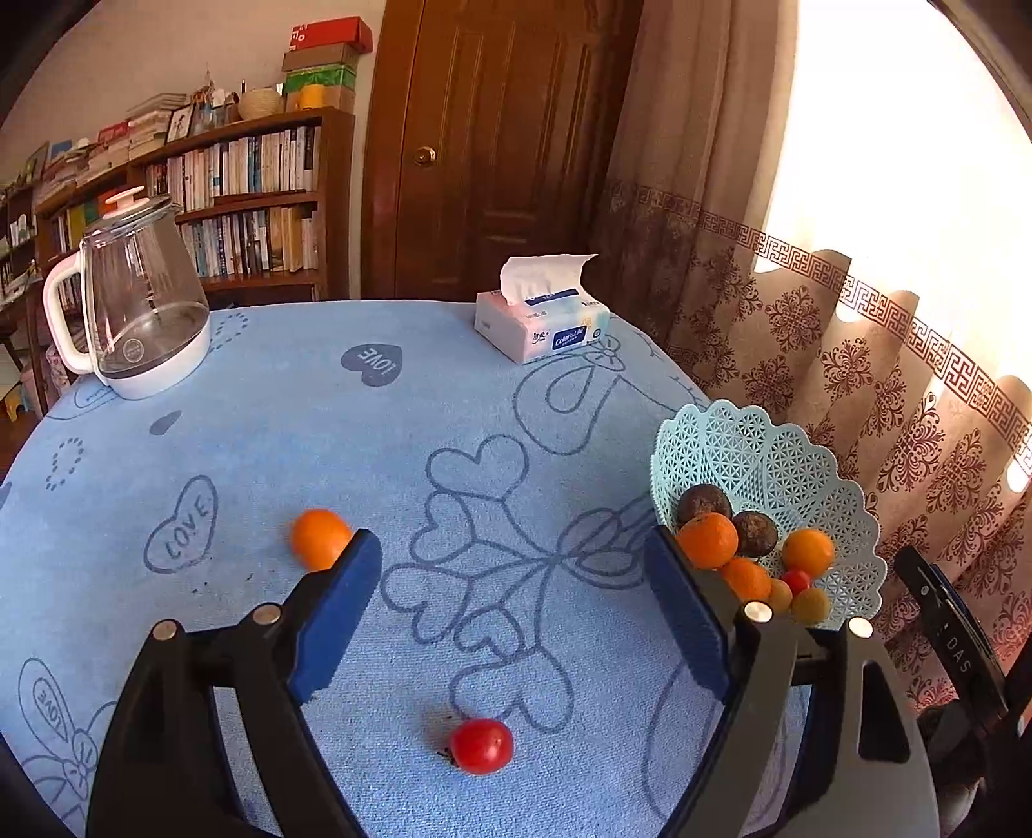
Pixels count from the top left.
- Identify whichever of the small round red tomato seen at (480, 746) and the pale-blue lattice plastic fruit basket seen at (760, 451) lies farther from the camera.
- That's the pale-blue lattice plastic fruit basket.
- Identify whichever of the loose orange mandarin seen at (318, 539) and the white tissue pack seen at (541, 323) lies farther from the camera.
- That's the white tissue pack.
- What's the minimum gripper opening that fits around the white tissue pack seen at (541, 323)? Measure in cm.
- Looks like 13.3 centimetres.
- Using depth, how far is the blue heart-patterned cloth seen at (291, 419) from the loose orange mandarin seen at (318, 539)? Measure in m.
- Somewhere around 0.143 metres.
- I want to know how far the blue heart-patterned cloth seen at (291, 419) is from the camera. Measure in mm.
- Around 286 millimetres.
